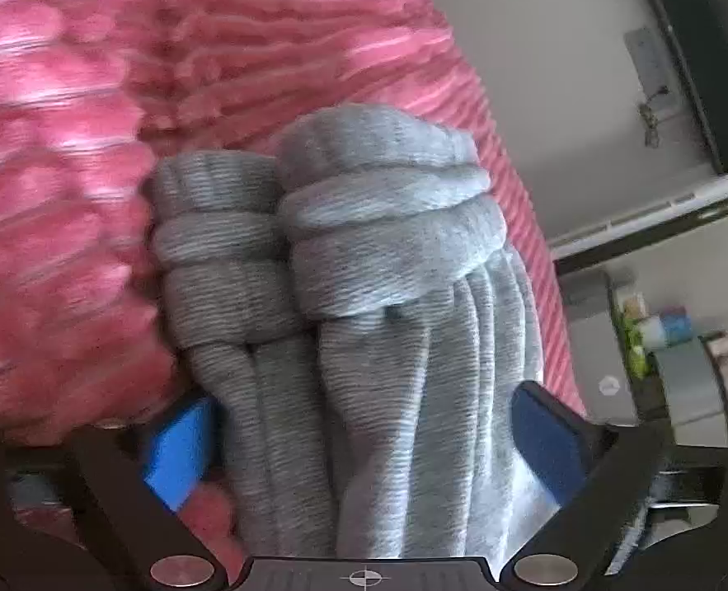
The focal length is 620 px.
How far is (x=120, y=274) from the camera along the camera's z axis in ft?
0.480

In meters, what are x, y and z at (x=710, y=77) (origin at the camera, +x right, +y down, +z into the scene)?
(1.104, -0.672, 1.635)

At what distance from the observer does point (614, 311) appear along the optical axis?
66.06 inches

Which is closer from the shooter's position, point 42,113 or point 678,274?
point 42,113

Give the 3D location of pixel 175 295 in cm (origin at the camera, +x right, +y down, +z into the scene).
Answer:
(-4.8, 0.0, 15.3)

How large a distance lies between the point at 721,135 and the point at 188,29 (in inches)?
76.76

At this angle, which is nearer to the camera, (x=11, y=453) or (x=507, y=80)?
(x=11, y=453)

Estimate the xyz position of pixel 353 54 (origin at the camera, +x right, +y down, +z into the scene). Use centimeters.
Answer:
(-0.6, -13.0, 31.5)

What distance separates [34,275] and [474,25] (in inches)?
78.05

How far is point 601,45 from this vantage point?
5.759 feet

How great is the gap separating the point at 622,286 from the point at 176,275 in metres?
1.922

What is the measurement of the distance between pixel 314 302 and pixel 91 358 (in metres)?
0.055

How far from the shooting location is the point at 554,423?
0.399ft

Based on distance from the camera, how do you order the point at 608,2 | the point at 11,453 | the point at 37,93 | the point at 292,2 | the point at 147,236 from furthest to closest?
the point at 608,2
the point at 292,2
the point at 147,236
the point at 37,93
the point at 11,453

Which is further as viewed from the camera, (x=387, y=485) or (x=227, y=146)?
(x=227, y=146)

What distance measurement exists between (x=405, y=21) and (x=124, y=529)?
0.417m

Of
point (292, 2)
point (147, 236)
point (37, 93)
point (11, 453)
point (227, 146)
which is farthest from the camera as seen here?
point (292, 2)

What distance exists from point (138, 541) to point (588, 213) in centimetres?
200.7

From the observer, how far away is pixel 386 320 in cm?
15.2

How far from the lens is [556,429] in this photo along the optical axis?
119 mm

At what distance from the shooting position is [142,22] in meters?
0.173

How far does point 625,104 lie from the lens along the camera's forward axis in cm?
178.4

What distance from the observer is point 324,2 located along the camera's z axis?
11.95 inches
